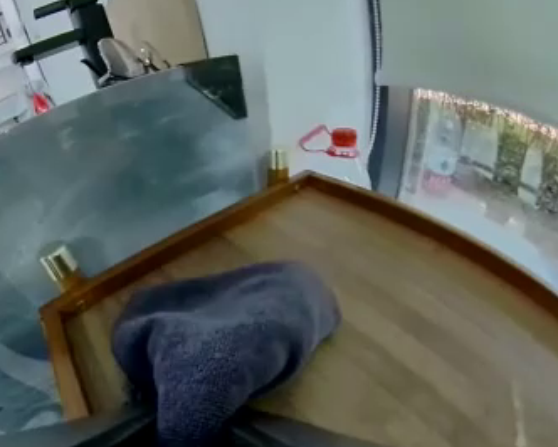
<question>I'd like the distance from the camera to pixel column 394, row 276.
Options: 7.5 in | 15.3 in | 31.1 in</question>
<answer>7.5 in</answer>
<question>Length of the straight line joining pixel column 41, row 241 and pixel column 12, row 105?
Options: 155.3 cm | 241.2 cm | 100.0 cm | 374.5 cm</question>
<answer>155.3 cm</answer>
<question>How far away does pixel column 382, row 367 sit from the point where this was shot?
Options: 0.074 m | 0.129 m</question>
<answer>0.129 m</answer>
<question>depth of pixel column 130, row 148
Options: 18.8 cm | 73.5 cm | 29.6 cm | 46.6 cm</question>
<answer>18.8 cm</answer>
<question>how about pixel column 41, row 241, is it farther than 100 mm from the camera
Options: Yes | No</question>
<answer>Yes</answer>
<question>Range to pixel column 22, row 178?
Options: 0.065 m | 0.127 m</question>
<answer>0.127 m</answer>
